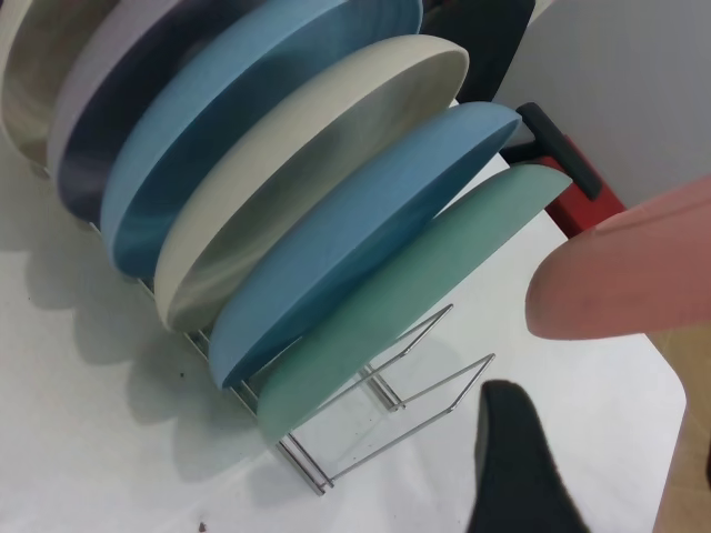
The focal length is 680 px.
Q1. Measure the blue plate at (381, 208) for me, longest side.
a. 3.4 inches b. 7.0 inches
A1. b

Q2. For this image, determine the depth of the blue plate at (381, 208).
a. 10.4 inches b. 4.9 inches c. 1.1 inches d. 2.3 inches
A2. a

